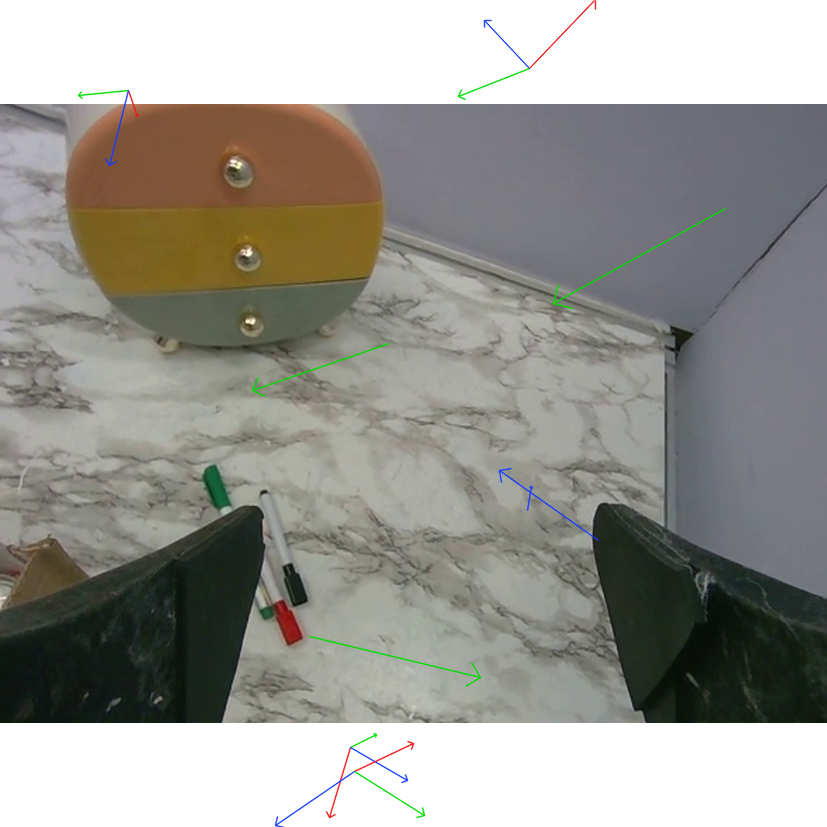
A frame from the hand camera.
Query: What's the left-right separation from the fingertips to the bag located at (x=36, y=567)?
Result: From here, 0.210 m to the left.
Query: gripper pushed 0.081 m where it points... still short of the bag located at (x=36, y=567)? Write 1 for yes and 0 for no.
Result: 0
